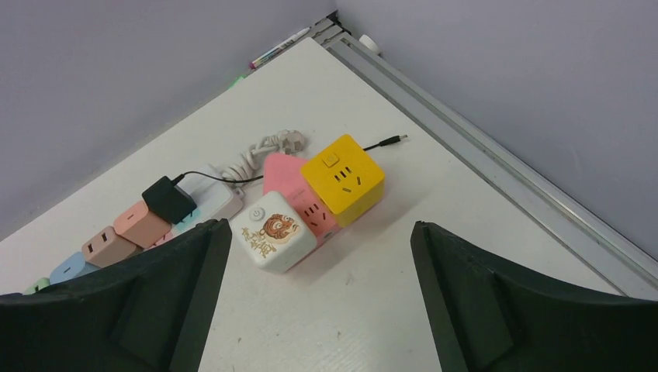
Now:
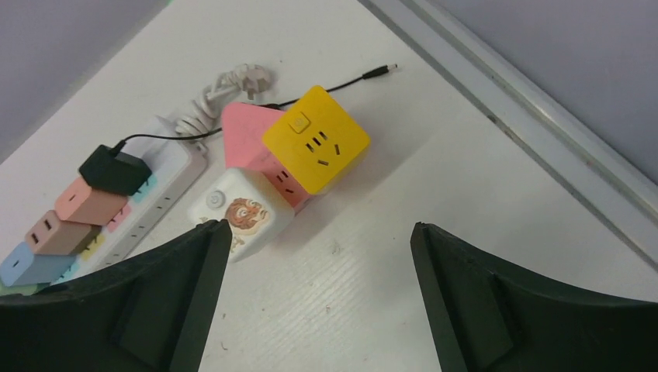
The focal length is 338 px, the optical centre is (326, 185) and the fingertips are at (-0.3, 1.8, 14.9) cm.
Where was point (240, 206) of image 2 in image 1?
[277, 220]
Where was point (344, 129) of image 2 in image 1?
[365, 166]
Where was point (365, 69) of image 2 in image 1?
[382, 138]
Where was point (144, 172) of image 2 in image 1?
[191, 205]
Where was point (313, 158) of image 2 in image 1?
[339, 186]
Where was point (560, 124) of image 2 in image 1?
[543, 188]
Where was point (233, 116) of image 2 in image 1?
[274, 163]
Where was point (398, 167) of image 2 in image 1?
[406, 213]
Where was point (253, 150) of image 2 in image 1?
[287, 190]
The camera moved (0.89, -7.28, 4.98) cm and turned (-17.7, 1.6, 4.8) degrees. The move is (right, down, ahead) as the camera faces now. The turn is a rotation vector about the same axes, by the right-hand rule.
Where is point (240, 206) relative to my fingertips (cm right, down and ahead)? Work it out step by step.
In image 1: (277, 220)
Lens distortion: small
Corrected for the turn = (277, 220) rotated by (17.7, -1.6, -4.8) degrees = (265, 119)
Disparity in y = 119 − 206 = -87 px
Pixels from centre = 119 − 185 = -66 px
Depth = (focal length × move down − pixels from centre × move ahead) ÷ disparity = (338 × (-7.28) − (-66) × 4.98) ÷ (-87) = (-2460.64 − (-328.68)) ÷ (-87) = -2131.96 ÷ (-87) = 24.5 cm
Right of the camera = (x − centre x) × depth ÷ focal length = (240 − 326) × 24.5 ÷ 338 = -6.2 cm
Down from the camera = (y − centre y) × depth ÷ focal length = (206 − 185) × 24.5 ÷ 338 = 1.5 cm
Offset = (right, down, depth) − fingertips = (-6.2, 1.5, 24.5) − (-0.3, 1.8, 14.9) = (-5.9, -0.3, 9.6) cm
Would closing now pinch that exact spot? no
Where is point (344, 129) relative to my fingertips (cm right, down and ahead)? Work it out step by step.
In image 1: (365, 166)
Lens distortion: small
Corrected for the turn = (365, 166) rotated by (17.7, -1.6, -4.8) degrees = (351, 53)
Disparity in y = 53 − 129 = -76 px
Pixels from centre = 53 − 185 = -132 px
Depth = (focal length × move down − pixels from centre × move ahead) ÷ disparity = (338 × (-7.28) − (-132) × 4.98) ÷ (-76) = (-2460.64 − (-657.36)) ÷ (-76) = -1803.28 ÷ (-76) = 23.7 cm
Right of the camera = (x − centre x) × depth ÷ focal length = (344 − 326) × 23.7 ÷ 338 = 1.3 cm
Down from the camera = (y − centre y) × depth ÷ focal length = (129 − 185) × 23.7 ÷ 338 = -3.9 cm
Offset = (right, down, depth) − fingertips = (1.3, -3.9, 23.7) − (-0.3, 1.8, 14.9) = (1.6, -5.7, 8.8) cm
Would closing now pinch that exact spot? no
